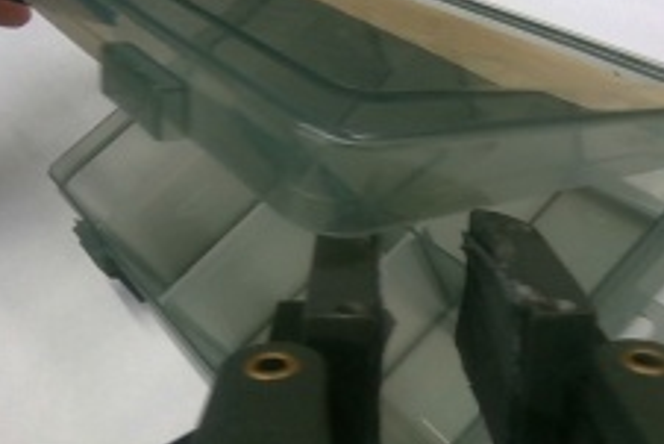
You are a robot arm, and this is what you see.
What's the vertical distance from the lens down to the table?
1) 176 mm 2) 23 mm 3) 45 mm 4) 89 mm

1

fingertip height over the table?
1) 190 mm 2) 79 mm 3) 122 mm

2

